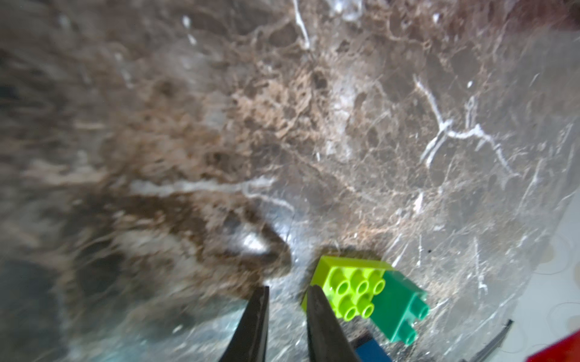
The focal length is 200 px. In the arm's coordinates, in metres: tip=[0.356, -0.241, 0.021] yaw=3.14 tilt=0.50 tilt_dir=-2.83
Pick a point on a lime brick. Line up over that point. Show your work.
Lime brick: pixel (349, 279)
Where the gripper would land: (279, 282)
Offset right in the image ≈ 0.038 m
Offset up in the image ≈ -0.007 m
Image right, in the arm's axes = (cos(yaw), sin(yaw)) = (cos(3.14), sin(3.14)) = (-1.000, 0.002)
Image up, in the arm's axes = (-sin(yaw), cos(yaw)) = (-0.002, -1.000)
Move = offset right × image right + offset up × image up = 0.038 × (-1.000, 0.002) + (-0.007) × (-0.002, -1.000) = (-0.038, 0.007) m
New position = tip + move = (0.356, -0.241) + (-0.038, 0.007) = (0.318, -0.234) m
Length of the move = √((-0.038)² + 0.007²) = 0.039 m
Lined up to begin with (within 0.02 m)? 0.039 ≥ 0.02, so no
